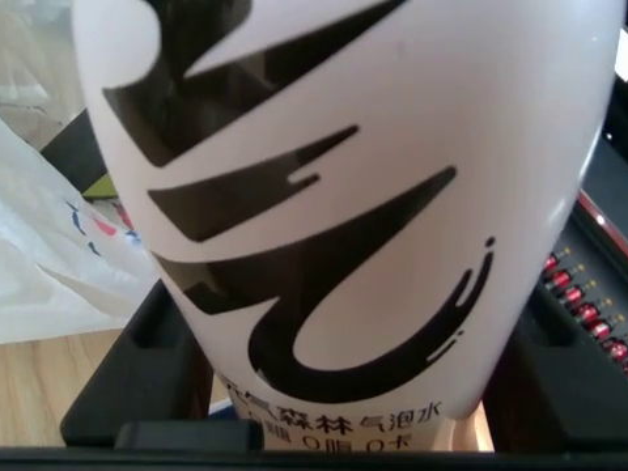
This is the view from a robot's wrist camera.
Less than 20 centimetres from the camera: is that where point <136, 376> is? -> Yep.
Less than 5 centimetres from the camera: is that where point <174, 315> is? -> Nope.
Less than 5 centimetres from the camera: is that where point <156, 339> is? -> Nope.
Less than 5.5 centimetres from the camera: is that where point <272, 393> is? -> Nope.
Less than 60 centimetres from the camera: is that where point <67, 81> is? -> Yep.
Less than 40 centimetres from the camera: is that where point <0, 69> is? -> Yep.
